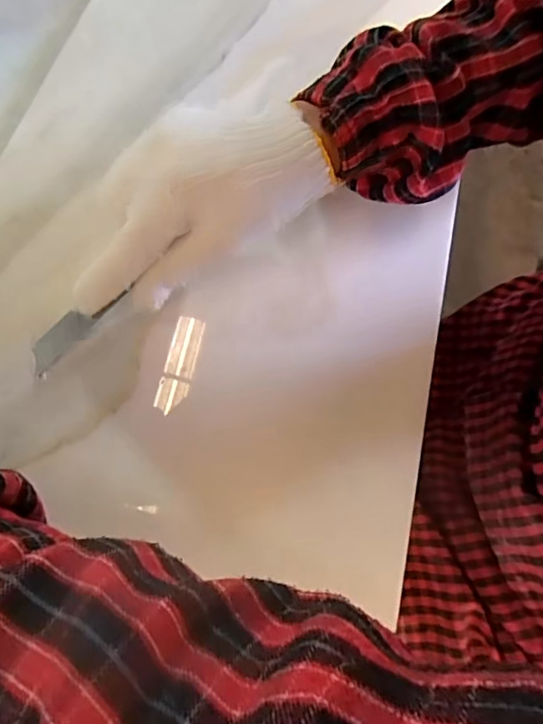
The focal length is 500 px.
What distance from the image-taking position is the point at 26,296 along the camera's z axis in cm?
27.6

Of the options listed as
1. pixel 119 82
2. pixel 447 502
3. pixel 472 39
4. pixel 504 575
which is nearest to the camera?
pixel 472 39

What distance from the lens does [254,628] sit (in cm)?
15.4

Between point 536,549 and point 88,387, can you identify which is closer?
point 88,387

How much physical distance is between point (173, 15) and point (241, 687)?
419mm

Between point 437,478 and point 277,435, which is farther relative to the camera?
point 437,478

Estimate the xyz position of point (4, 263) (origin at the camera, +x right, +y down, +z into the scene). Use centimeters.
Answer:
(-16.3, -6.0, 28.0)

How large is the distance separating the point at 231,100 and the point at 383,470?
270 millimetres

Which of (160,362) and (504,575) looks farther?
(504,575)

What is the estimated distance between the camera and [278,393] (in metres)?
0.302

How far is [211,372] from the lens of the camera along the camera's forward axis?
294 mm

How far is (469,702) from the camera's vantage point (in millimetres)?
118

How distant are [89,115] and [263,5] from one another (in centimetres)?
17.5

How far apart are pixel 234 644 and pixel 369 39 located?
285 mm

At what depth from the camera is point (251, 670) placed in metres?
0.139

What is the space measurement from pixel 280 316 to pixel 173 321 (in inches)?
2.66

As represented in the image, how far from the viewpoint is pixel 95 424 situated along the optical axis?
0.273 metres

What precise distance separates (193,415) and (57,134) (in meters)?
0.210

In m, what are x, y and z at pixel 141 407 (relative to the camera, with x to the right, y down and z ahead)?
(-0.076, 0.024, 0.283)

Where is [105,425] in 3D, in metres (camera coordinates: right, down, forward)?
(-0.094, 0.034, 0.275)

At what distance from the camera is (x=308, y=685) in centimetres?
11.9

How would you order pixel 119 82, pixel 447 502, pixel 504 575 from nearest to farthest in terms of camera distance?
1. pixel 119 82
2. pixel 504 575
3. pixel 447 502

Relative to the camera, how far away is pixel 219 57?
13.76 inches
